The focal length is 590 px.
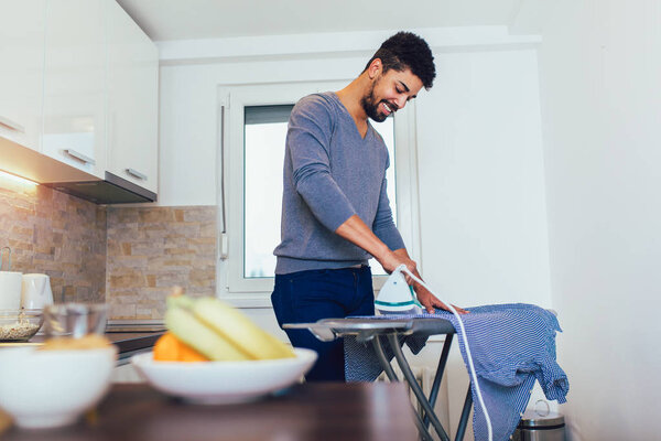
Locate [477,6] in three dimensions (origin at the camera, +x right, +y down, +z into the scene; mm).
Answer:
(663, -966, 2676)

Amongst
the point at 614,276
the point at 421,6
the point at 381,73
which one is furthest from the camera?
the point at 421,6

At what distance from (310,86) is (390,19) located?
51cm

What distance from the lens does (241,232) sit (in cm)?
293

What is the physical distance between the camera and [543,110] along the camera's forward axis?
2.83 meters

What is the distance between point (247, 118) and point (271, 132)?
15cm

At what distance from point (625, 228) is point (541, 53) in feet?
3.80

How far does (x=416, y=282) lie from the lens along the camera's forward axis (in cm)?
167

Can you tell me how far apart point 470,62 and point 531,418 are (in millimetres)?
1668

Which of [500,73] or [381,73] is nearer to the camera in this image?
[381,73]

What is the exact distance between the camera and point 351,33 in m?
2.88

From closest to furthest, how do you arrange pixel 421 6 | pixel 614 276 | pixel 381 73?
pixel 381 73, pixel 614 276, pixel 421 6

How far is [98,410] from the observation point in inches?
19.4

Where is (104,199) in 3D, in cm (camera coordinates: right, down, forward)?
(-106, -10, 277)

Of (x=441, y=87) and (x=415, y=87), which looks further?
(x=441, y=87)

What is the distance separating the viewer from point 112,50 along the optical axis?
2418 mm

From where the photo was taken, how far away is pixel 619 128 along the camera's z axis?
81.7 inches

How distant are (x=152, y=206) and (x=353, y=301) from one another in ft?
5.12

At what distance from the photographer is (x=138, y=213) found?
2.90 meters

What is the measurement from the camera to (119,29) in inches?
97.4

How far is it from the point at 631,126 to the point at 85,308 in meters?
1.96

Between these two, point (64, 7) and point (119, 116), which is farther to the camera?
point (119, 116)

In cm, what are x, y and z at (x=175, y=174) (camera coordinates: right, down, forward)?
(-76, -23, 292)
